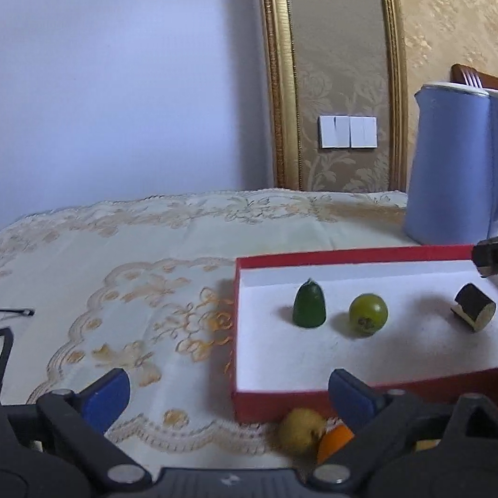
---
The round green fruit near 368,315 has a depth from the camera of 27.4 centimetres.
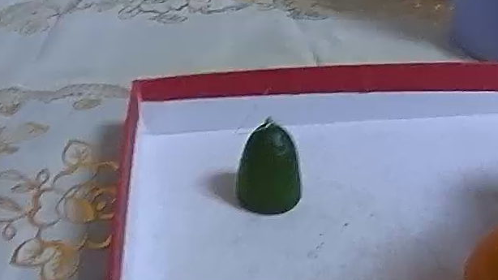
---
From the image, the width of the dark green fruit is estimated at 2.9 centimetres.
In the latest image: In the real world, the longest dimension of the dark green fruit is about 4.4 centimetres.
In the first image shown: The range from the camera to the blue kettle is 35.4 centimetres.
